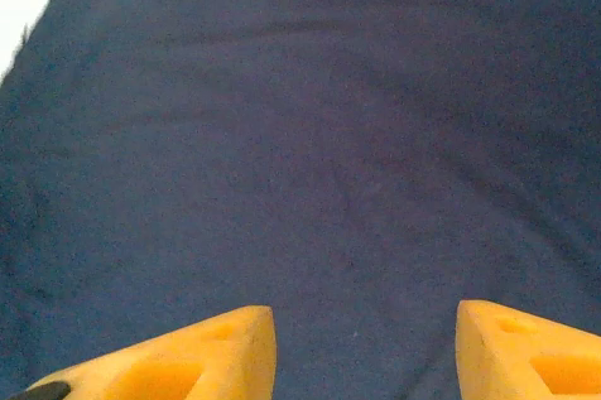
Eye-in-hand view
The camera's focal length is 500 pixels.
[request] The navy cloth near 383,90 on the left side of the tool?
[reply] No
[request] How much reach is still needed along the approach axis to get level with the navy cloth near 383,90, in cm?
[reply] That'd be 20.1 cm.
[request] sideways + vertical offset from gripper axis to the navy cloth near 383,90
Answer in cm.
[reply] Move 1.4 cm to the right and 2.6 cm down.
